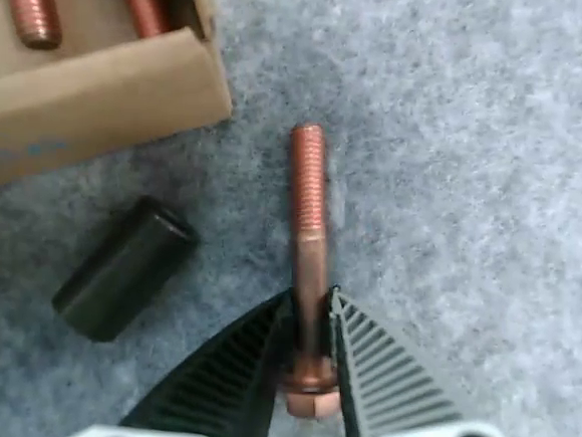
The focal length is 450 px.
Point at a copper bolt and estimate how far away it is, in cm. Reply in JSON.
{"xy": [307, 188], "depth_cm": 11.6}
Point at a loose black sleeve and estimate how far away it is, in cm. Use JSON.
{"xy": [122, 270], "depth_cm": 10.7}
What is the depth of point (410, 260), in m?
0.126
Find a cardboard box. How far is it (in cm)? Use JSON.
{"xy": [103, 93], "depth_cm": 7.2}
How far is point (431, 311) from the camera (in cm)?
12.8
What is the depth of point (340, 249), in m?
0.124
